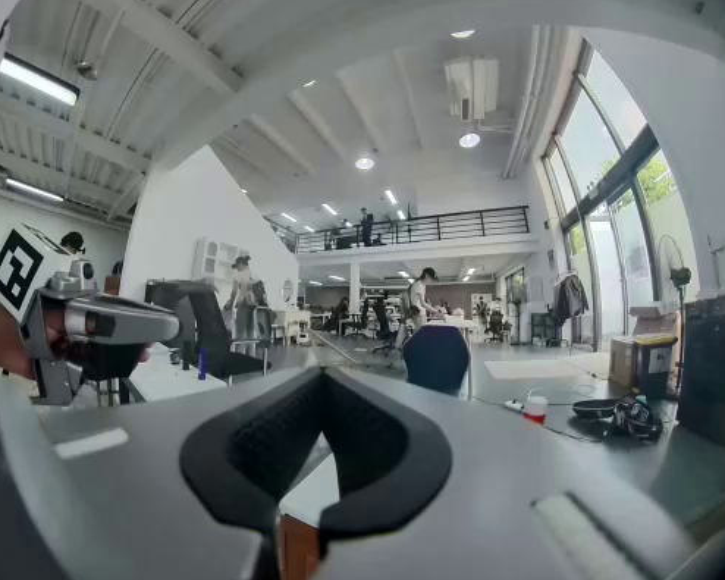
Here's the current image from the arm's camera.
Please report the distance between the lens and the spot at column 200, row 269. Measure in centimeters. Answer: Looks like 289.3 centimeters.
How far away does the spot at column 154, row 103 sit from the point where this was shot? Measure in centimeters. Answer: It's roughly 100.1 centimeters from the lens.
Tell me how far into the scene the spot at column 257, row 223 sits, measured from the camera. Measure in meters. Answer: 4.244 meters from the camera.
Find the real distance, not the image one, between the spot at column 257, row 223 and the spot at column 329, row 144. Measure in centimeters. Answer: My estimate is 374.9 centimeters.
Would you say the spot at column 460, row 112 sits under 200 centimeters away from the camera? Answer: No.
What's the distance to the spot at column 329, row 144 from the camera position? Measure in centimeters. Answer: It's roughly 589.3 centimeters from the lens.
